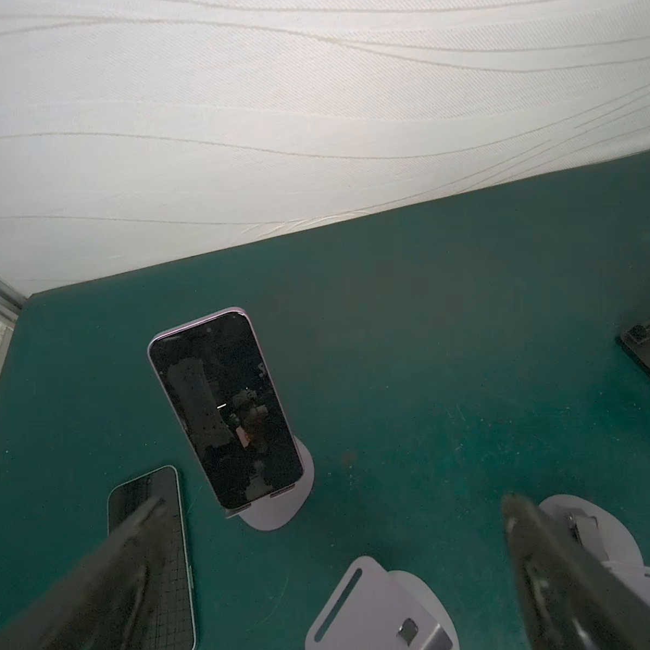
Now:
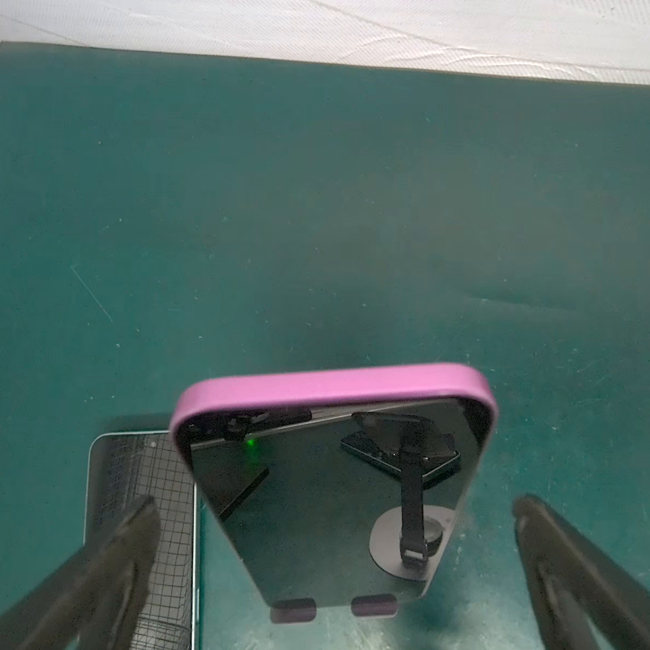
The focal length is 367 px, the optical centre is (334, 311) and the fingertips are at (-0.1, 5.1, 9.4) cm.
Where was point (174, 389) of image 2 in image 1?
[162, 445]
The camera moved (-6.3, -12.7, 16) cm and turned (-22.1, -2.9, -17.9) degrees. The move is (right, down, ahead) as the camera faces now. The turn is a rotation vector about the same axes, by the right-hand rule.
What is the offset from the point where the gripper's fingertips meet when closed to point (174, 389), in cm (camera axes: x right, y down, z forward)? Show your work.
In image 1: (162, 445)
Lens distortion: small
Without the rotation = (162, 445) rotated by (22.1, 2.9, 17.9) degrees = (180, 247)
Shift in y = 247 - 389 = -142 px
Pixels from centre = 247 - 311 = -64 px
Depth = (focal length × move down - pixels from centre × move ahead) / shift = (367 × (-12.7) - (-64) × 16) / (-142) = (-4660.9 - (-1024)) / (-142) = -3636.9 / (-142) = 25.6 cm
Right of the camera ≈ -11.2 cm
Down from the camera ≈ 5.1 cm
Offset = (right, down, depth) - fingertips = (-11.2, 5.1, 25.6) - (-0.1, 5.1, 9.4) = (-11.1, 0.0, 16.2) cm
Would the fingertips close on that exact spot? no
